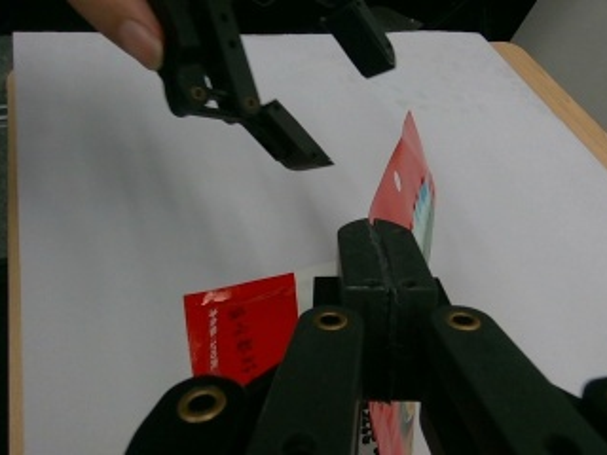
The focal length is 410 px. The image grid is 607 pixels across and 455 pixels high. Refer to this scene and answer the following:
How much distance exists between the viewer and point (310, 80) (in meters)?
0.397

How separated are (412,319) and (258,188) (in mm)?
241

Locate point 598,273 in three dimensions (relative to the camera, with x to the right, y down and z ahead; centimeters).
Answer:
(23.6, 3.7, 31.0)

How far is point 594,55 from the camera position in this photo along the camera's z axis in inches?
49.49

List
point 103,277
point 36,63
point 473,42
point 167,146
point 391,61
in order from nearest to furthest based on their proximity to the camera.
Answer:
1. point 391,61
2. point 103,277
3. point 167,146
4. point 36,63
5. point 473,42

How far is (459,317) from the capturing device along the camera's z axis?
2.84 inches

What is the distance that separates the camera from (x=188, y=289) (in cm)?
25.5

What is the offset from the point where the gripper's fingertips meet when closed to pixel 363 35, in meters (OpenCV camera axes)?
(0.014, -0.108, 0.103)

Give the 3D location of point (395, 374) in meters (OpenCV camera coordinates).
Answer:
(0.018, 0.029, 0.080)

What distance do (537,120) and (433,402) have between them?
0.440 meters

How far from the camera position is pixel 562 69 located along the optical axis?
1.368m

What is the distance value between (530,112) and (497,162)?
0.105 meters

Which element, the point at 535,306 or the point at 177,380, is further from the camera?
the point at 535,306

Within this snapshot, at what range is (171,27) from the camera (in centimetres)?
15.8

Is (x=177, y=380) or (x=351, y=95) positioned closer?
(x=177, y=380)

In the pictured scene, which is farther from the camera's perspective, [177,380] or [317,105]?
[317,105]

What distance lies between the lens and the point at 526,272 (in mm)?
300

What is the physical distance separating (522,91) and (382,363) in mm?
472

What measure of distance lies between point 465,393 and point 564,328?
0.904 ft

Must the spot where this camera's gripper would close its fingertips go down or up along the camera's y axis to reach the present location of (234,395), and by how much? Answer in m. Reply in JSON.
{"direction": "down", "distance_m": 0.017}

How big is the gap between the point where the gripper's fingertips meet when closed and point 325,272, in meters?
0.166

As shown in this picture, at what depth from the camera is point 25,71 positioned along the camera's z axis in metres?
0.344

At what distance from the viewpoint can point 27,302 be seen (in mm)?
237

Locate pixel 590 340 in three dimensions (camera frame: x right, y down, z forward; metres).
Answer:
(0.202, 0.080, 0.274)

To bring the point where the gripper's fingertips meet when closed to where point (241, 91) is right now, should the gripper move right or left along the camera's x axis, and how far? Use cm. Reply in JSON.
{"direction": "left", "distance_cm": 4.3}

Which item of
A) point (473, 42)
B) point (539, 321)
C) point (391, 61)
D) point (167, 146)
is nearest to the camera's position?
point (391, 61)

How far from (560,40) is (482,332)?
1.669 m
